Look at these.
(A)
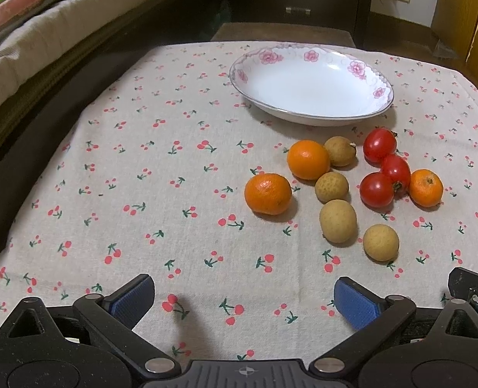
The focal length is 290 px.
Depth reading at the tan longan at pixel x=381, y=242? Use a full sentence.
Looking through the camera, the tan longan at pixel x=381, y=242 is about 17.8 centimeters away.

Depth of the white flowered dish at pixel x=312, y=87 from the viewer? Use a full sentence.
The distance from the camera to the white flowered dish at pixel x=312, y=87 is 33.2 centimeters.

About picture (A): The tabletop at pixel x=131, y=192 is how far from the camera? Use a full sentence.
Relative to the camera, the tabletop at pixel x=131, y=192 sits at a depth of 23.8 centimeters.

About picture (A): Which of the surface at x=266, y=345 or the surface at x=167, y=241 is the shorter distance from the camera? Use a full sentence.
Between the surface at x=266, y=345 and the surface at x=167, y=241, the lens is nearest to the surface at x=266, y=345.

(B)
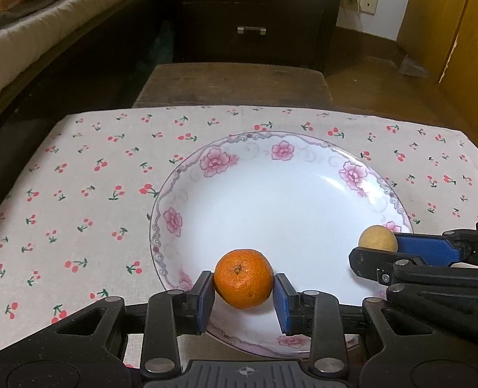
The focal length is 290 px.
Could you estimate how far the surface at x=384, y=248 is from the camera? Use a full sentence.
The surface at x=384, y=248 lies at roughly 15.8 centimeters from the camera.

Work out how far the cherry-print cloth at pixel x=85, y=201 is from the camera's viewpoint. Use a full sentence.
The cherry-print cloth at pixel x=85, y=201 has a depth from the camera of 23.2 centimeters.

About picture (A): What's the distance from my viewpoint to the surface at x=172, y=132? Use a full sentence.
The distance between the lens and the surface at x=172, y=132 is 28.8 centimeters.

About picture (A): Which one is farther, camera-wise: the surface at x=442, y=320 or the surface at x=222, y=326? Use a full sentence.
Between the surface at x=442, y=320 and the surface at x=222, y=326, the one lying at greater depth is the surface at x=222, y=326.

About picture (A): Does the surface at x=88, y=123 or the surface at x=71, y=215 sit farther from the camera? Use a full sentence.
Between the surface at x=71, y=215 and the surface at x=88, y=123, the one that lies farther from the camera is the surface at x=88, y=123.

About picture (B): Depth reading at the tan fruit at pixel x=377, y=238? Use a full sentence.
Measured from the camera, the tan fruit at pixel x=377, y=238 is 16.2 centimeters away.

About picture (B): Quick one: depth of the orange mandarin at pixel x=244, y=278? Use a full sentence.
Measured from the camera, the orange mandarin at pixel x=244, y=278 is 13.9 centimeters away.

